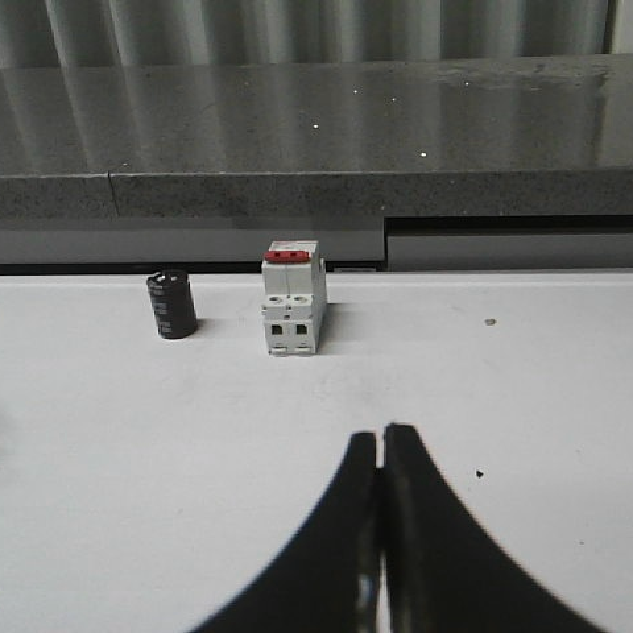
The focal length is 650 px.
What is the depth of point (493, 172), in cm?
52.6
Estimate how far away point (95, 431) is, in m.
0.407
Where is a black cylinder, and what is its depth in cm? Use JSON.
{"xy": [170, 297], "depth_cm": 48.3}
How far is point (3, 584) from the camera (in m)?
0.309
